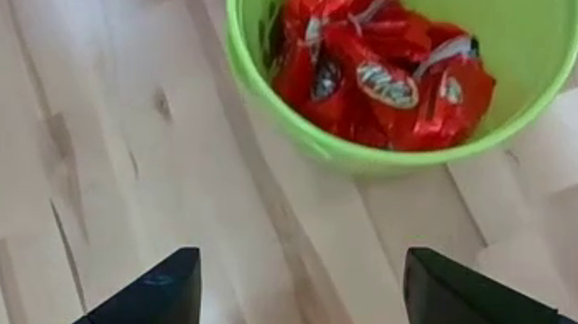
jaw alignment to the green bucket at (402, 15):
0.06 m to the right, 0.04 m up
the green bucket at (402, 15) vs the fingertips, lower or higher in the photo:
higher
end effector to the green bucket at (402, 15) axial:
0.21 m
